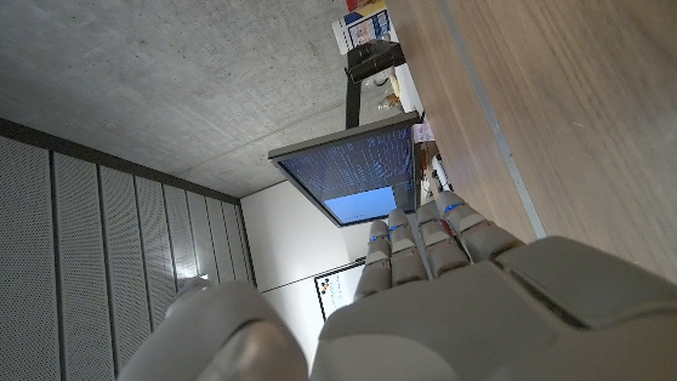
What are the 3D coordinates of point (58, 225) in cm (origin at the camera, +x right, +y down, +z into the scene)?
(-125.9, 14.8, 122.9)

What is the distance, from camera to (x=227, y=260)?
2.143 meters

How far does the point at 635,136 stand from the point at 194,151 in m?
1.936

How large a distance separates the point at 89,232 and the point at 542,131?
1.789 metres

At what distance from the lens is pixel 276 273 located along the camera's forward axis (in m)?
2.352

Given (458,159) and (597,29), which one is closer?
(597,29)

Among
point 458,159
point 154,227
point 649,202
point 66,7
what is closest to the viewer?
point 649,202

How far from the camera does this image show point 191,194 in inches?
80.46

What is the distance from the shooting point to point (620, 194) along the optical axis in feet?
0.489

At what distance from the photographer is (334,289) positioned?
199.6 centimetres

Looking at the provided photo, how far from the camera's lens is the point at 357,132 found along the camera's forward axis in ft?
2.036

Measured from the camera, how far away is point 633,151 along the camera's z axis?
0.445 feet

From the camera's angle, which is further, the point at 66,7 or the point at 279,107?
the point at 279,107

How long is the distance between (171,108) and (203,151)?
0.411 metres

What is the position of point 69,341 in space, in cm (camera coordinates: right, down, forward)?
(-111.5, 57.9, 109.4)

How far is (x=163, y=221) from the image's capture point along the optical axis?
1.737 m

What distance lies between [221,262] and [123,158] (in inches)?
35.33

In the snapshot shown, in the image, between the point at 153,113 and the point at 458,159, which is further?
the point at 153,113

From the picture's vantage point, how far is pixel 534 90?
20.2 centimetres

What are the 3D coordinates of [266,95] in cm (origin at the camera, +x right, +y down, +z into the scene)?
(-38.1, -45.8, 147.9)

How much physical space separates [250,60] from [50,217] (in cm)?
109.4

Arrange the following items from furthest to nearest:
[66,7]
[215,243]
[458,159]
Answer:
[215,243] > [66,7] > [458,159]

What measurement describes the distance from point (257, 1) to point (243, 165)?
3.930 ft
